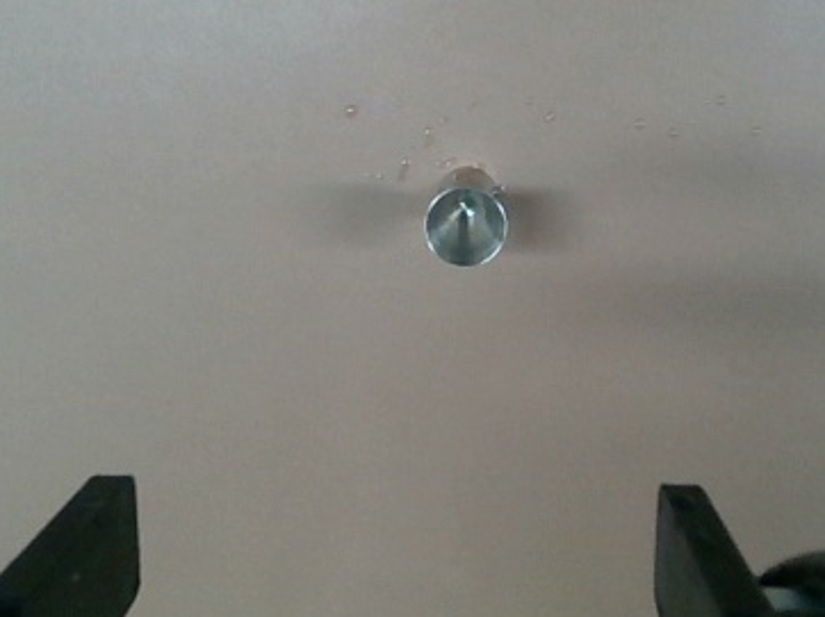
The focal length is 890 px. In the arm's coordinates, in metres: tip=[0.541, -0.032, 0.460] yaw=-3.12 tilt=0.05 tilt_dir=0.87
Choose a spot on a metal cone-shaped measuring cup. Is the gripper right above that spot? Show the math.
Metal cone-shaped measuring cup: at (470, 212)
Spot straight below the gripper: (461, 203)
Gap right in the picture ≈ 0.006 m
Gap up in the picture ≈ -0.006 m
Picture right, in the arm's axes = (cos(yaw), sin(yaw)) = (cos(-3.12), sin(-3.12)) = (-1.000, -0.022)
Picture up, in the arm's axes = (-sin(yaw), cos(yaw)) = (0.022, -1.000)
Move = gap right * picture right + gap up * picture up = 0.006 * (-1.000, -0.022) + (-0.006) * (0.022, -1.000) = (-0.006, 0.006) m
New position = tip + move = (0.541, -0.032) + (-0.006, 0.006) = (0.535, -0.026) m
Distance to move = sqrt((-0.006)^2 + 0.006^2) = 0.008 m
Lined up (within 0.02 m)? 0.008 < 0.02, so yes
